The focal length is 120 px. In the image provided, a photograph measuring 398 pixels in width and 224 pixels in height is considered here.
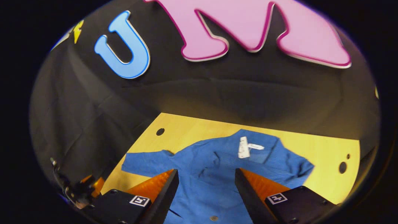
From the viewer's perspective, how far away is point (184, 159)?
41.0 cm

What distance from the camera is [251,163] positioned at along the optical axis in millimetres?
304

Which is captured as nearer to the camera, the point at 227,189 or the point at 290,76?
the point at 290,76

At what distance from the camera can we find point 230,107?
1.260 ft

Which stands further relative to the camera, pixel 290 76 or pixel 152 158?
pixel 152 158

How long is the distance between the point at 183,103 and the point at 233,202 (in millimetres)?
448

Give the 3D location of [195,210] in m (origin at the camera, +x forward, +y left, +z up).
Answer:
(0.221, 0.009, -0.309)

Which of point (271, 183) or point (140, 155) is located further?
point (140, 155)

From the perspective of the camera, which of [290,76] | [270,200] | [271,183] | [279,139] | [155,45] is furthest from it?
[279,139]

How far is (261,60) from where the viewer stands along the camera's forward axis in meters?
0.189

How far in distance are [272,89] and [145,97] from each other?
0.572 meters

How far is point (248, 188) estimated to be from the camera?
8.1 cm

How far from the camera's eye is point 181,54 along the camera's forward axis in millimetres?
261

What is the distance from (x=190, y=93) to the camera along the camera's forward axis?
1.327ft

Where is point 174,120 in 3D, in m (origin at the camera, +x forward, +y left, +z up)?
(0.647, 0.134, -0.050)

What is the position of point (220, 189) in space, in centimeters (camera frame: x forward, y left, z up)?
(26.9, -6.1, -24.9)

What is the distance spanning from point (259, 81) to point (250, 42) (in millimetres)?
108

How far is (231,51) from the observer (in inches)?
8.00

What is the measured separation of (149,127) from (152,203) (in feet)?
2.226

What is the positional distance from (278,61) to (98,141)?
1145 mm

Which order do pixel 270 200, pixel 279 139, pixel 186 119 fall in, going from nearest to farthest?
pixel 270 200
pixel 279 139
pixel 186 119

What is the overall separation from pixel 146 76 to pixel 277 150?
21.33 inches

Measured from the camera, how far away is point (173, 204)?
253mm
